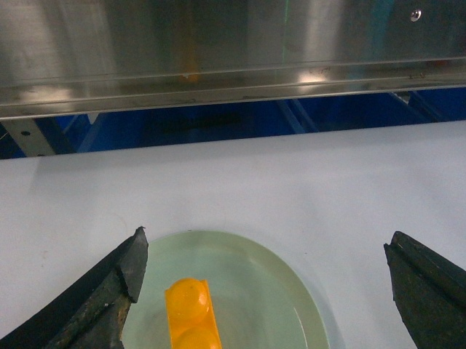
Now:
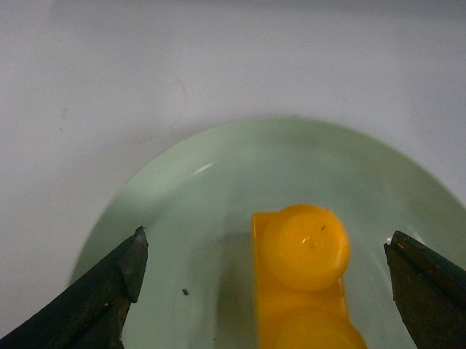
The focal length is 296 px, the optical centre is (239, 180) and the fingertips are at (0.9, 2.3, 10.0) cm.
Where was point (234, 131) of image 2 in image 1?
[157, 245]
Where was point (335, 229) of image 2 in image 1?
[197, 286]
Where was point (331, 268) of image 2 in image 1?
[197, 305]
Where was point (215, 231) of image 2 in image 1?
[151, 310]
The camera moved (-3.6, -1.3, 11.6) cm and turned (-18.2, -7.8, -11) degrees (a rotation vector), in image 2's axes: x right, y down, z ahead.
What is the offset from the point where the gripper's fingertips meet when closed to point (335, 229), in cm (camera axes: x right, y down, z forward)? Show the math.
Match in image 1: (197, 286)
Lens distortion: small
Without the rotation = (197, 286) rotated by (18.2, 7.8, 11) degrees = (229, 182)
Shift in x = 229 - 335 = -106 px
Pixels from centre = 229 - 239 = -10 px
Depth = (focal length · move right - pixels from centre · move ahead) / shift = (296 · (-3.6) - (-10) · 11.6) / (-106) = (-1065.6 - (-116)) / (-106) = -949.6 / (-106) = 9.0 cm
Right of the camera = (x - centre x) · depth / focal length = (335 - 239) · 9.0 / 296 = 2.9 cm
Down from the camera = (y - centre y) · depth / focal length = (229 - 180) · 9.0 / 296 = 1.5 cm
From the fingertips = (right, down, depth) - fingertips = (2.9, 1.5, 9.0) - (0.9, 2.3, 10.0) = (2.0, -0.8, -1.0) cm
Between the fingers? maybe
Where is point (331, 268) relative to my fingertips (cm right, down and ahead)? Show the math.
Match in image 1: (197, 305)
Lens distortion: small
Without the rotation = (197, 305) rotated by (18.2, 7.8, 11) degrees = (227, 198)
Shift in x = 227 - 331 = -104 px
Pixels from centre = 227 - 239 = -12 px
Depth = (focal length · move right - pixels from centre · move ahead) / shift = (296 · (-3.6) - (-12) · 11.6) / (-104) = (-1065.6 - (-139.2)) / (-104) = -926.4 / (-104) = 8.9 cm
Right of the camera = (x - centre x) · depth / focal length = (331 - 239) · 8.9 / 296 = 2.8 cm
Down from the camera = (y - centre y) · depth / focal length = (268 - 180) · 8.9 / 296 = 2.6 cm
From the fingertips = (right, down, depth) - fingertips = (2.8, 2.6, 8.9) - (0.9, 2.3, 10.0) = (1.9, 0.3, -1.1) cm
Between the fingers? yes
